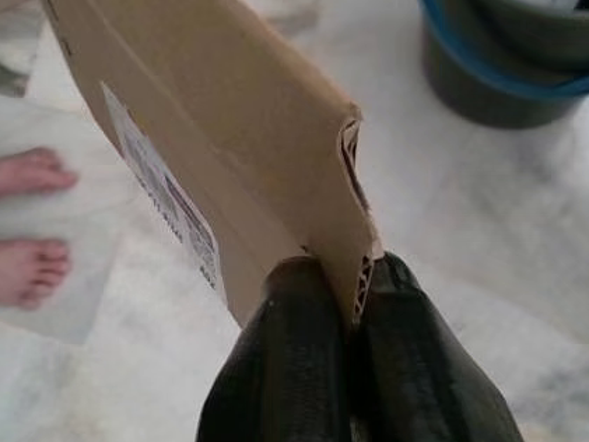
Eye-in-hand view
[request] distance from camera to the cardboard sheet at (185, 120)? In millimetres, please.
[reply] 121 mm.
[request] What distance separates the spot at (0, 27) from the cardboard sheet at (185, 120)? In millimetres, please.
[reply] 948 mm.
[request] Along the viewing direction, how far away is the spot at (0, 27)? In millimetres, please.
[reply] 904 mm.
[request] If you measured from the camera, would the spot at (6, 395) or the spot at (234, 93) be closer?
[reply] The spot at (234, 93).
[request] What's the as-the-crow-flies distance from the spot at (235, 309) to the spot at (466, 265)? In millimetres, please.
[reply] 591 mm.
[request] Need depth of the spot at (473, 214) from the camera. In millimetres, please.
[reply] 713 mm.
